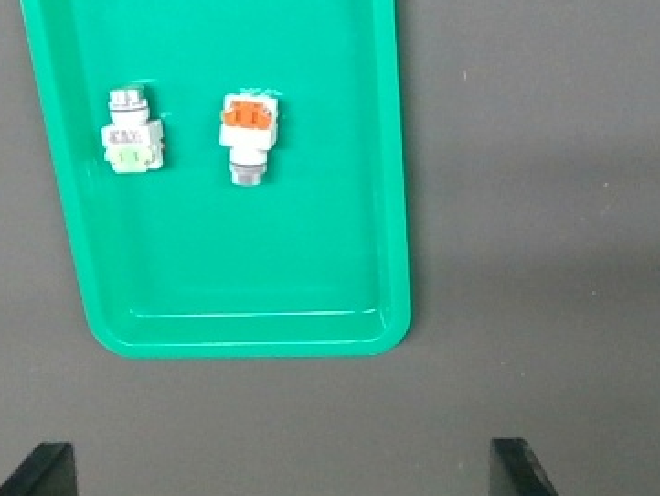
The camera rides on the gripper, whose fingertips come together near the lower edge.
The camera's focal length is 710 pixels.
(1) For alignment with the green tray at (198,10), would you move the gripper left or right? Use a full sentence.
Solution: Relative to my fingers, the green tray at (198,10) is on my left.
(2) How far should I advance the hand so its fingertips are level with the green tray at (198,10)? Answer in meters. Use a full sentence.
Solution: The axial distance from the jaws to the green tray at (198,10) is 0.371 m.
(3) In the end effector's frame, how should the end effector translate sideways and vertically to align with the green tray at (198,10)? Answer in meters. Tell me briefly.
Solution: It's 0.087 m to the left and 0.184 m up.
